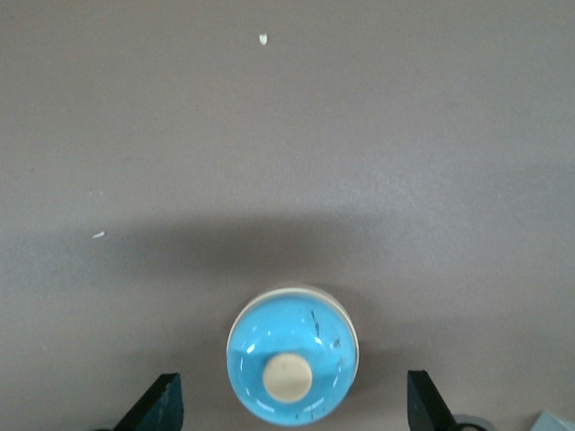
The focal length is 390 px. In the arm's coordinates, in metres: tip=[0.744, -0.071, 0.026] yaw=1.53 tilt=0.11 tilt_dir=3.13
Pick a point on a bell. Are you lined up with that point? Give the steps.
Bell: pixel (293, 356)
Spot straight below the gripper: (294, 378)
Error right in the image ≈ 0.001 m
Error up in the image ≈ 0.011 m
Image right, in the arm's axes = (cos(yaw), sin(yaw)) = (cos(1.53), sin(1.53)) = (0.041, 0.999)
Image up, in the arm's axes = (-sin(yaw), cos(yaw)) = (-0.999, 0.041)
Move = error right · image right + error up · image up = 0.001 · (0.041, 0.999) + 0.011 · (-0.999, 0.041) = (-0.011, 0.001) m
Target = tip + move = (0.744, -0.071) + (-0.011, 0.001) = (0.733, -0.070) m
Distance to move = √((-0.011)² + 0.001²) = 0.011 m
Lined up (within 0.02 m)? 0.011 < 0.02, so yes
